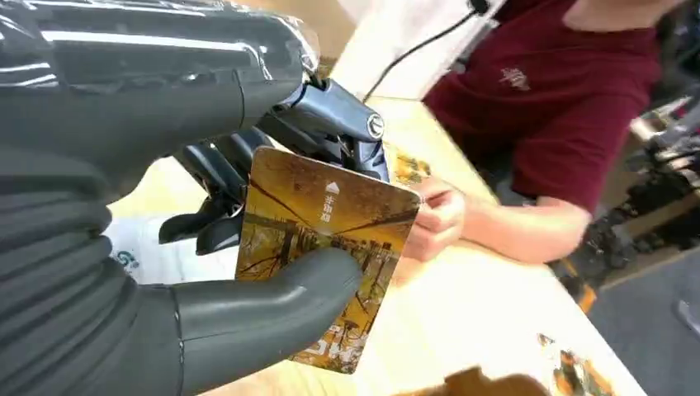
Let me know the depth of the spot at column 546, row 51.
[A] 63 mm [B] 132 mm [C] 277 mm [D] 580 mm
[D]
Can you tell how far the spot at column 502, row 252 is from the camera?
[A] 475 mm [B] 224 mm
[A]
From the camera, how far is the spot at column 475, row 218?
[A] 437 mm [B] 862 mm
[A]
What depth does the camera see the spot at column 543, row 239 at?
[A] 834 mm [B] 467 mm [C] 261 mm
[B]
